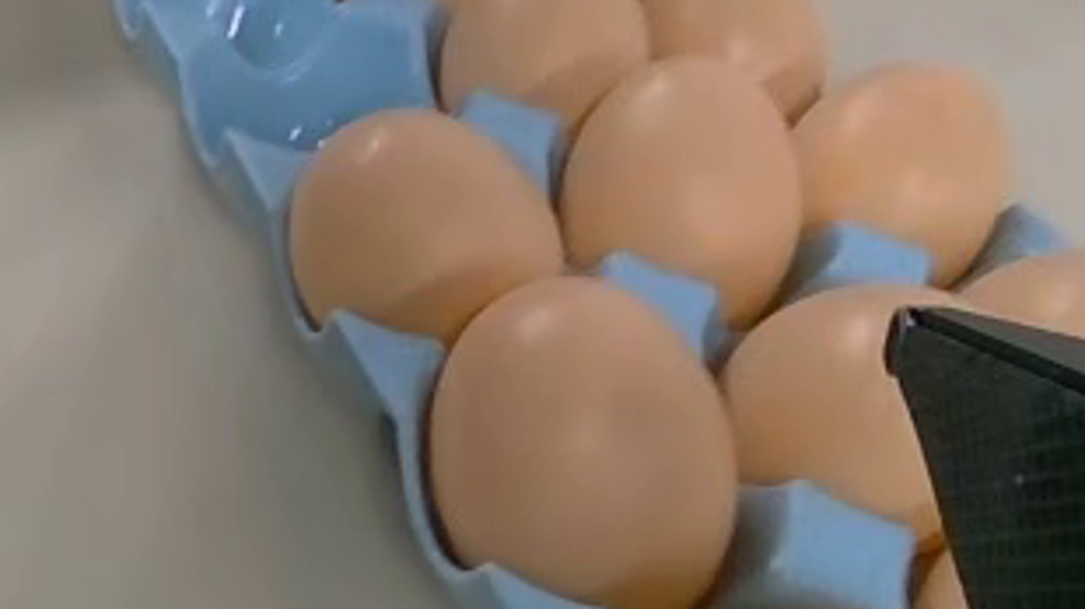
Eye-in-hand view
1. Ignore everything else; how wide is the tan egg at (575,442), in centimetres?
4.5 cm
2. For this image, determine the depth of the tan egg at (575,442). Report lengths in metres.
0.190 m
